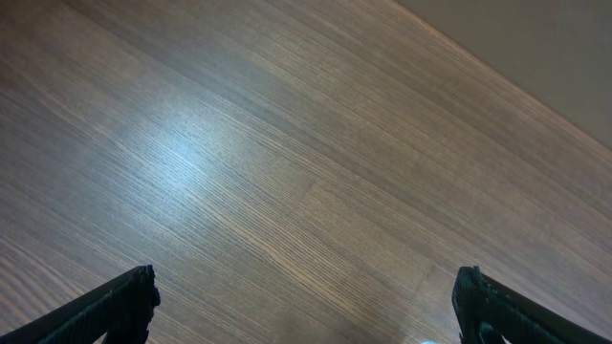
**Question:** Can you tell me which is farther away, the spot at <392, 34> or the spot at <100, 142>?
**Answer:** The spot at <392, 34> is more distant.

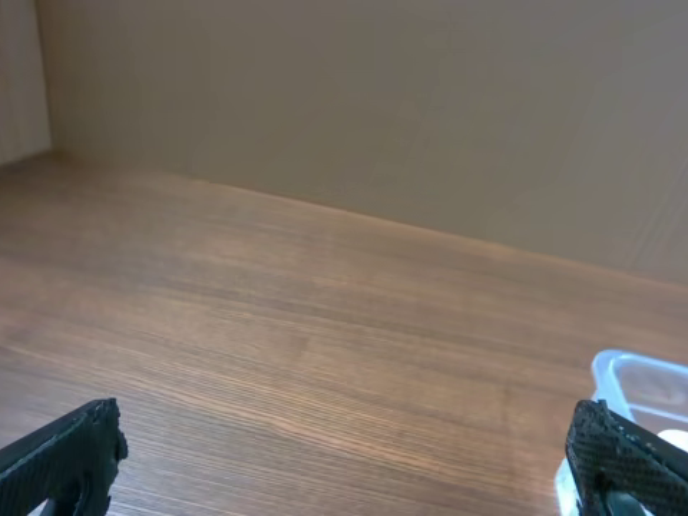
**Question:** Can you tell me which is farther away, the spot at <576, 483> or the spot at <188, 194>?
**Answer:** The spot at <188, 194> is more distant.

